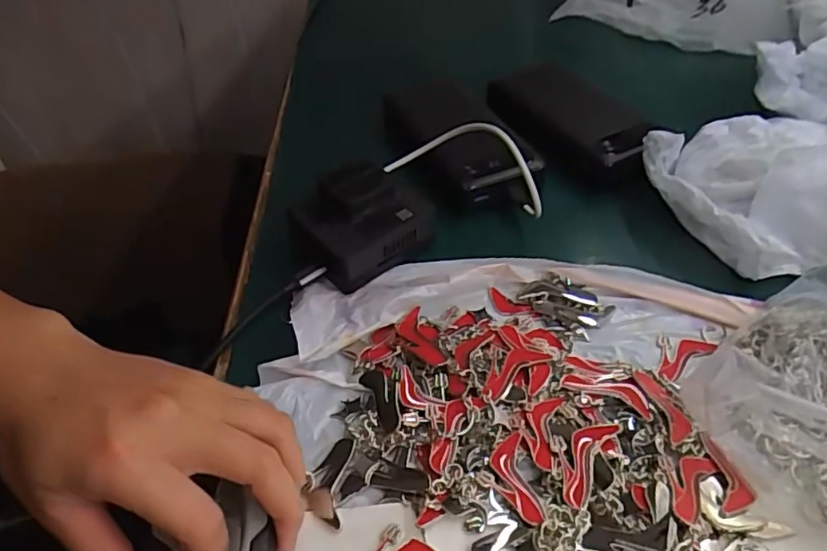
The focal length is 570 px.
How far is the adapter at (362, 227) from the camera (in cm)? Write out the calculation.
Edge pixels: (414, 189), (327, 279)
Physical size ≈ 8.2 cm
Apparent size = √((414 - 327)² + (279 - 189)²) = 125 px
Depth = focal length × physical size / apparent size = 570 × 8.2 / 125 = 37.4 cm
